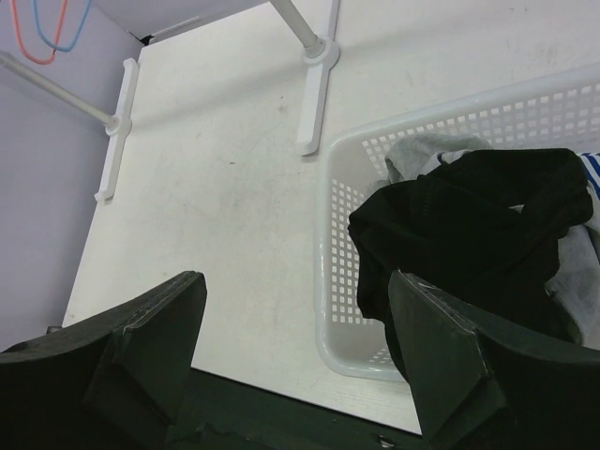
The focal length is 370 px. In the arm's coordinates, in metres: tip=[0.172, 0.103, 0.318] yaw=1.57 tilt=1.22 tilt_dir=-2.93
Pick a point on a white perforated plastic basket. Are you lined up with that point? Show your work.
White perforated plastic basket: pixel (548, 112)
Where the gripper would land if lowered straight down: (434, 312)
Gap right in the picture ≈ 0.136 m
Gap up in the picture ≈ 0.179 m
Picture right, in the arm's axes = (cos(yaw), sin(yaw)) = (cos(1.57), sin(1.57)) = (0.001, 1.000)
Picture up, in the arm's axes = (-sin(yaw), cos(yaw)) = (-1.000, 0.001)
Move = gap right · picture right + gap up · picture up = 0.136 · (0.001, 1.000) + 0.179 · (-1.000, 0.001) = (-0.179, 0.136) m
Goal = tip + move = (0.172, 0.103) + (-0.179, 0.136) = (-0.007, 0.239) m
Length of the move = √((-0.179)² + 0.136²) = 0.225 m
Lined up (within 0.02 m)? 0.225 ≥ 0.02, so no
